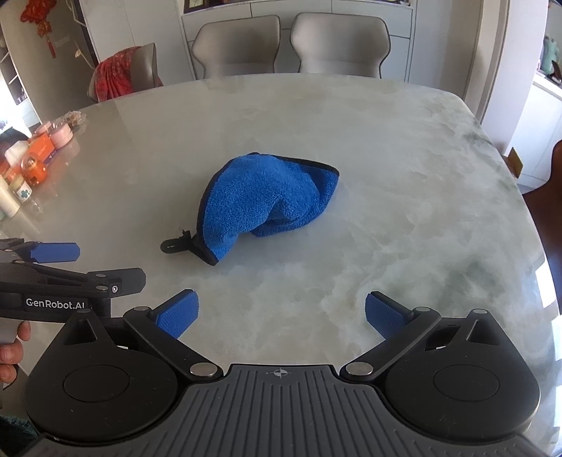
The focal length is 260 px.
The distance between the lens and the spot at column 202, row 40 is 101 cm.
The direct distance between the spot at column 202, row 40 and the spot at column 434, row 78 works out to 127 cm.
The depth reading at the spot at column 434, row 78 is 112 cm.
